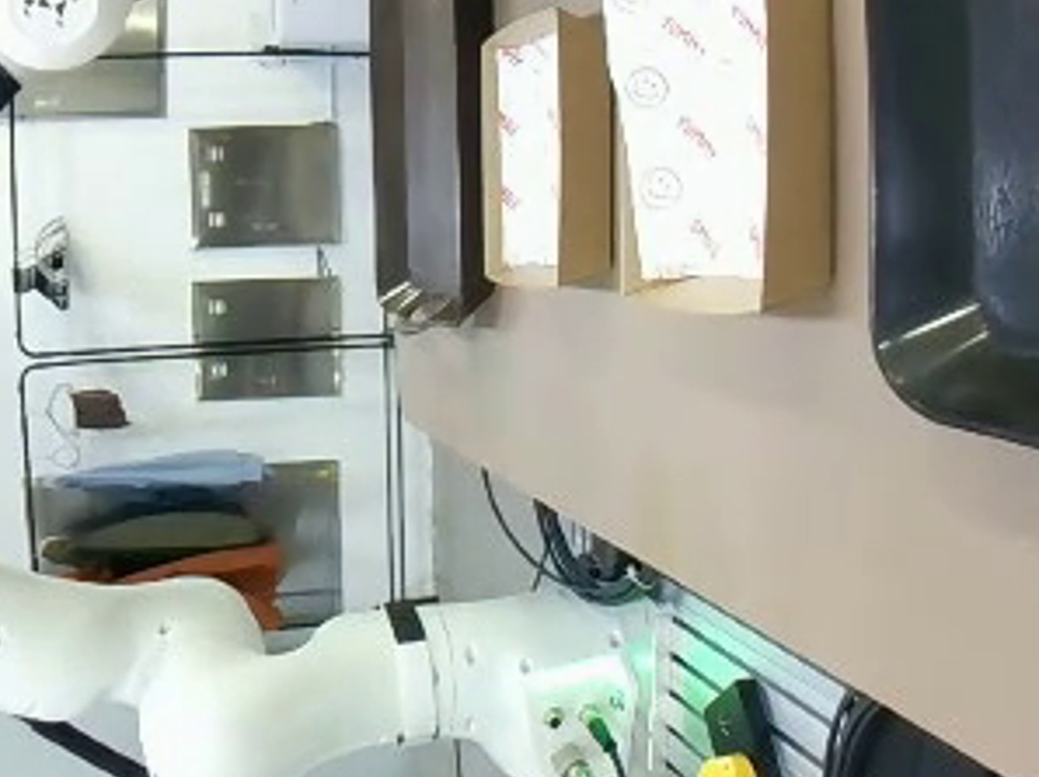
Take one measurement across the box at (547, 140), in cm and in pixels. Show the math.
True size ≈ 14.6 cm
Edges: (547, 12), (547, 283)
Size in the image = 283 − 12 = 271 px
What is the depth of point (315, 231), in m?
4.199
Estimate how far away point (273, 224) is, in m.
4.169
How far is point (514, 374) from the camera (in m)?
0.804
